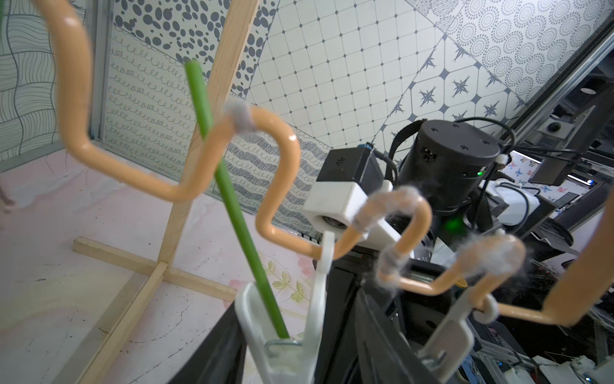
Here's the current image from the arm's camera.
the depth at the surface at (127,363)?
Roughly 0.287 metres
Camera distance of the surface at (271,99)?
Roughly 0.559 metres
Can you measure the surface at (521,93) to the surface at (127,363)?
Roughly 0.955 metres
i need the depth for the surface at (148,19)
Roughly 0.483 metres
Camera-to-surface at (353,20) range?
Roughly 0.477 metres
